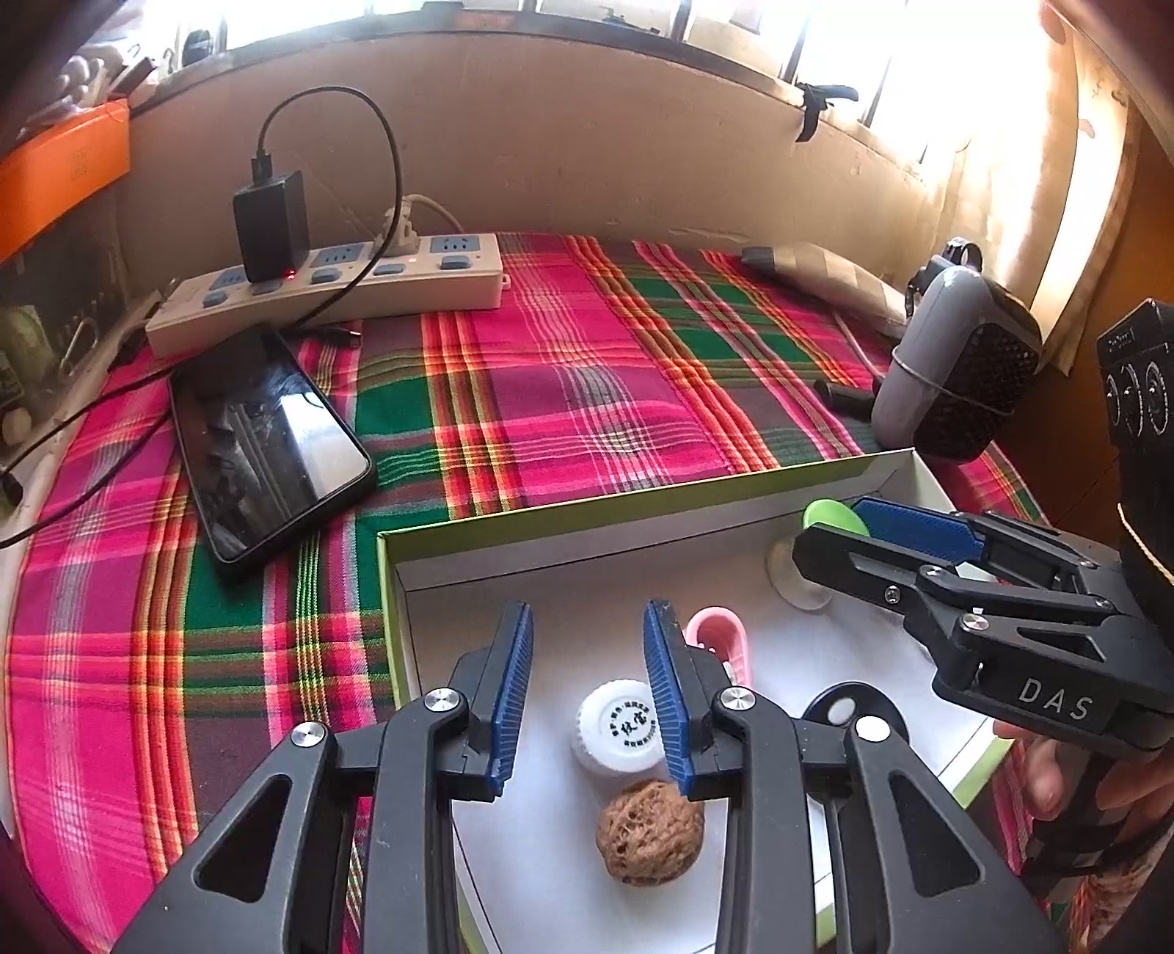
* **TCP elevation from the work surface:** 0.015 m
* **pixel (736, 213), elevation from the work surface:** 0.044 m
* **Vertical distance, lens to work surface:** 0.137 m
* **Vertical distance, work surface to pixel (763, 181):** 0.092 m
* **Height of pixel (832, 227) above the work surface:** 0.066 m
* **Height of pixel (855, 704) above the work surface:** 0.021 m
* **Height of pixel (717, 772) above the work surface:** 0.063 m
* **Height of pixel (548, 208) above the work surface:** 0.019 m
